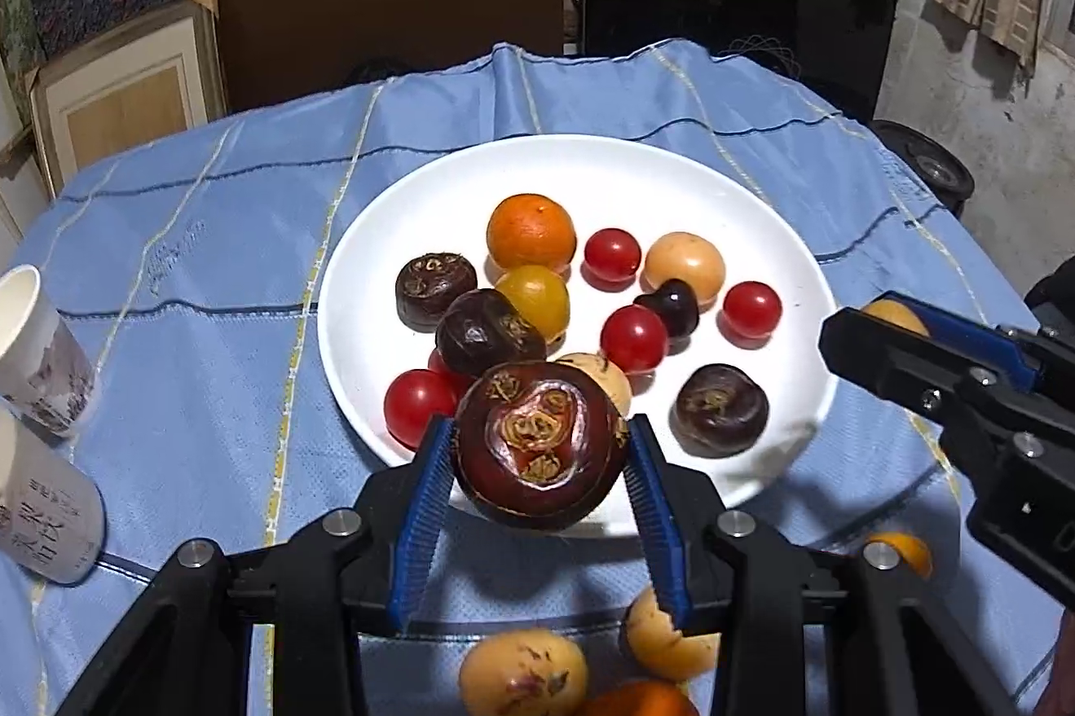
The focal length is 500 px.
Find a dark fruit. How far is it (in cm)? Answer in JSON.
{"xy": [542, 436], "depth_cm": 10.7}
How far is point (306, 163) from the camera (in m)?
0.374
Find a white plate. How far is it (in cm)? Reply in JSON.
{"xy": [641, 189], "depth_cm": 31.4}
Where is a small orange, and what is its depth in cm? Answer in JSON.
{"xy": [528, 230], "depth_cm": 24.1}
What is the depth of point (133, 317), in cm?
25.5
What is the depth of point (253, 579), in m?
0.065
